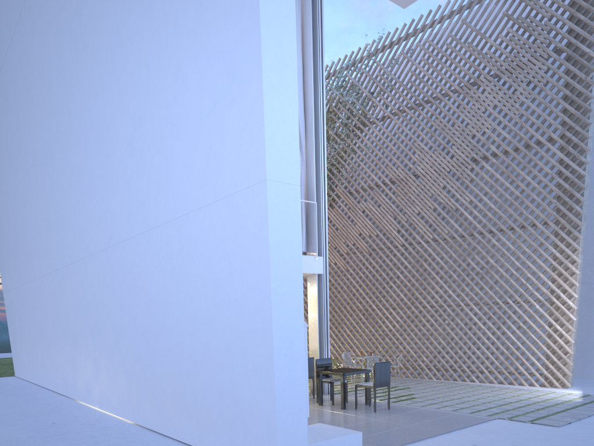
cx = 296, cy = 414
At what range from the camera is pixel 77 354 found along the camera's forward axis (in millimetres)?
4908

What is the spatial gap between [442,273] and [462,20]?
259cm

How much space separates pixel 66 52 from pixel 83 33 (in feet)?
1.56

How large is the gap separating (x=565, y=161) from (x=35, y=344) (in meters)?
6.62

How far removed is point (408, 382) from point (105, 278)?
3560 mm

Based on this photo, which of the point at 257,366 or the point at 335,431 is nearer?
the point at 257,366

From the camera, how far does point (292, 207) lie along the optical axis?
2.20 meters

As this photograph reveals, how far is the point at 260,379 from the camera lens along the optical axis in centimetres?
236

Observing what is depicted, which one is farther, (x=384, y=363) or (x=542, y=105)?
(x=542, y=105)

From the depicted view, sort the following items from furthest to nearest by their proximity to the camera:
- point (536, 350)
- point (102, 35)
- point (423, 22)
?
1. point (423, 22)
2. point (536, 350)
3. point (102, 35)

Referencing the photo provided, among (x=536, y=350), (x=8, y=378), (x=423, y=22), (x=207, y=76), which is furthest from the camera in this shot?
(x=8, y=378)

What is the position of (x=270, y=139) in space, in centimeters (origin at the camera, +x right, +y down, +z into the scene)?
(-11, -120, 208)

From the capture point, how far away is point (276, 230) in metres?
2.16

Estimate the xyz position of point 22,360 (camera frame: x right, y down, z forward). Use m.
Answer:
(-4.25, -0.85, 7.40)

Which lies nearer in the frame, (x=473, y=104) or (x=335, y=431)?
(x=335, y=431)

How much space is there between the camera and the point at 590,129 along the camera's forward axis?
4560mm

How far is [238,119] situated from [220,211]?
1.35 feet

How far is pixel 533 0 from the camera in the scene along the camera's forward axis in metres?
4.61

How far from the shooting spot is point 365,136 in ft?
20.4

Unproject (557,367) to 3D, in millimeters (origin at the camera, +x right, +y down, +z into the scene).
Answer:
(2763, -500, 5058)

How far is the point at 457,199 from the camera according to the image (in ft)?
18.0

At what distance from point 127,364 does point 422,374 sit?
12.3 ft

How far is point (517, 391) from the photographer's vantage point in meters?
4.86
